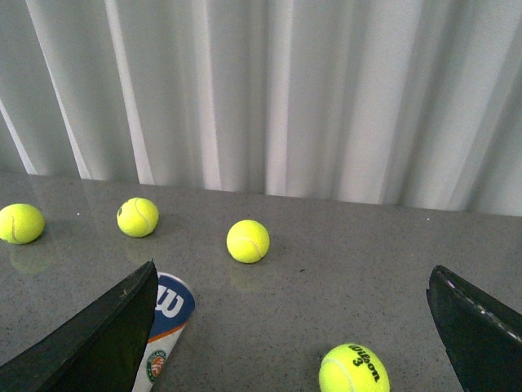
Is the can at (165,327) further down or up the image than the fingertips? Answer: In the image, the can at (165,327) appears further down.
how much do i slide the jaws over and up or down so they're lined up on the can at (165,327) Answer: The move is 11.8 cm left and 24.4 cm down.
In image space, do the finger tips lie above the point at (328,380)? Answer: Yep.
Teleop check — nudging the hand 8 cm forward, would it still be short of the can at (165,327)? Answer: Yep
